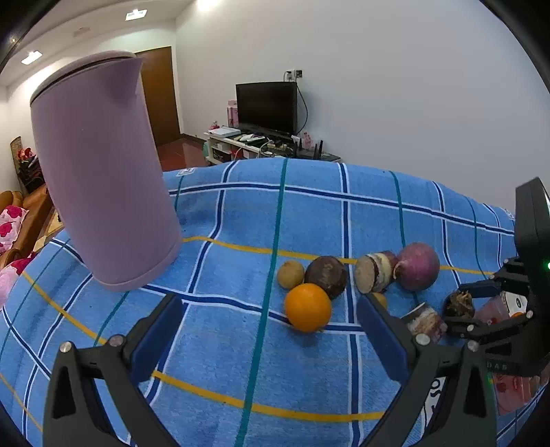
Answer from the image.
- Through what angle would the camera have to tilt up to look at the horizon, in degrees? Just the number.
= 37
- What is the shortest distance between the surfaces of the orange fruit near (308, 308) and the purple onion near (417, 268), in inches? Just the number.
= 3
